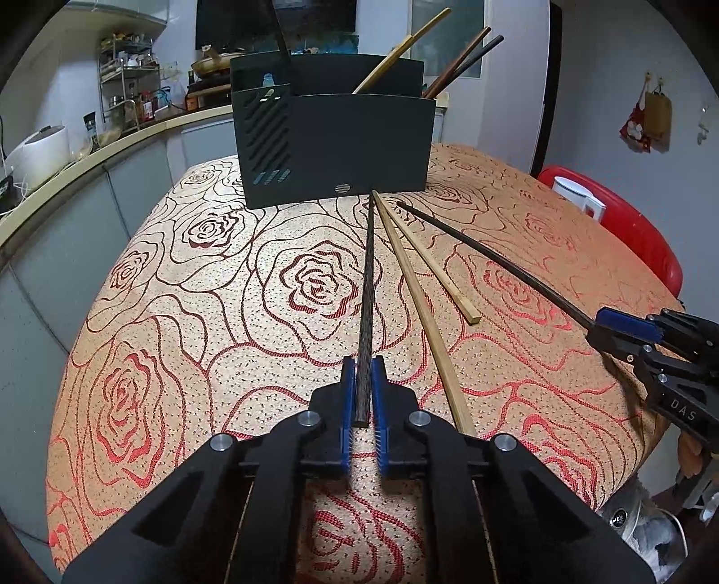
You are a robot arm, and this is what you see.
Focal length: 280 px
the point at (514, 177) z distance from camera (mm)	414
the point at (295, 276) z-depth (mm)	183
the point at (337, 253) distance from lens (mm)	205
farther target (the point at (520, 261), the point at (353, 170))	point at (353, 170)
straight-line distance the point at (514, 177) to the point at (323, 299) (mm)	450
the point at (323, 299) distance from lens (mm)	168
the point at (299, 176) camera depth (mm)	258
